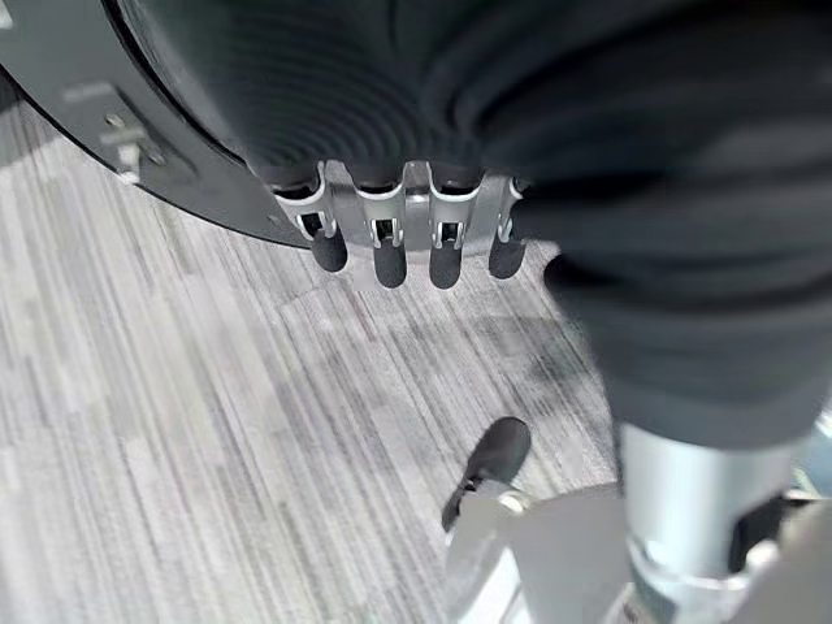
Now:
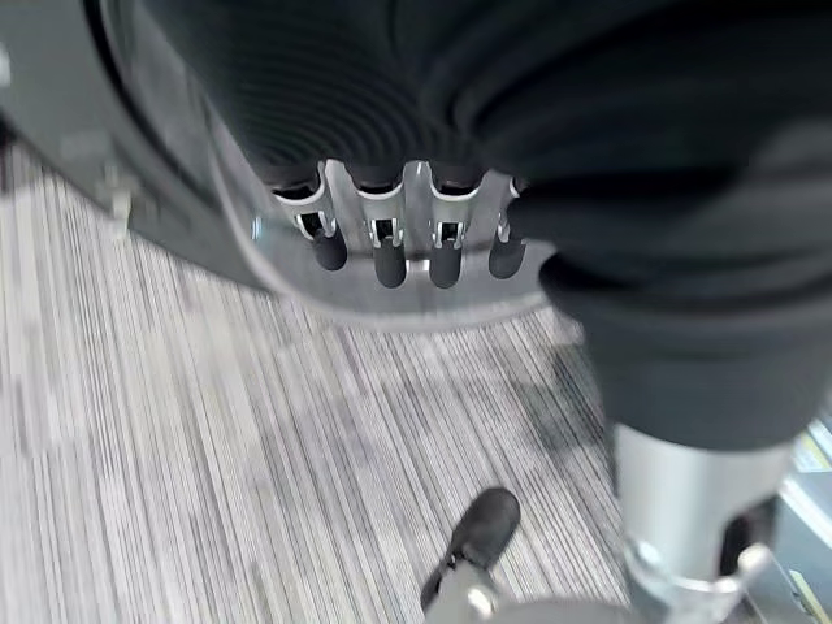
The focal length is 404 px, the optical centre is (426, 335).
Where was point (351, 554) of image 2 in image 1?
[373, 487]
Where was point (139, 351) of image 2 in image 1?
[144, 315]
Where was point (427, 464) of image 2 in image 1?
[439, 401]
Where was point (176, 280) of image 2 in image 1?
[170, 244]
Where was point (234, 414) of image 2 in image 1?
[247, 368]
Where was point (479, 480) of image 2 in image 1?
[490, 411]
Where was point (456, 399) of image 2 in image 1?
[464, 338]
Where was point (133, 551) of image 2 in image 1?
[165, 504]
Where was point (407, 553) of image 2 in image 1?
[426, 482]
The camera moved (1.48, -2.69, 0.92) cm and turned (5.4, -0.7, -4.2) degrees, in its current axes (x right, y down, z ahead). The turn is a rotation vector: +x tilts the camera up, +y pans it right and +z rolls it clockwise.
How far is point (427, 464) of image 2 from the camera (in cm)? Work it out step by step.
Same point in image 1: (439, 401)
Lens distortion: small
Corrected for the turn = (439, 401) rotated by (-5.4, 0.7, 4.2) degrees = (438, 442)
Shift in y = 442 − 464 = -22 px
Pixels from centre = 442 − 335 = 107 px
Depth = (focal length × move down − pixels from centre × move ahead) ÷ shift = (404 × (-2.69) − 107 × 0.92) ÷ (-22) = (-1086.76 − 98.44) ÷ (-22) = -1185.2 ÷ (-22) = 53.9 cm
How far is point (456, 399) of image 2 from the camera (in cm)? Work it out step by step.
Same point in image 1: (464, 338)
Lens distortion: small
Corrected for the turn = (464, 338) rotated by (-5.4, 0.7, 4.2) degrees = (467, 379)
Shift in y = 379 − 399 = -20 px
Pixels from centre = 379 − 335 = 44 px
Depth = (focal length × move down − pixels from centre × move ahead) ÷ shift = (404 × (-2.69) − 44 × 0.92) ÷ (-20) = (-1086.76 − 40.48) ÷ (-20) = -1127.24 ÷ (-20) = 56.4 cm
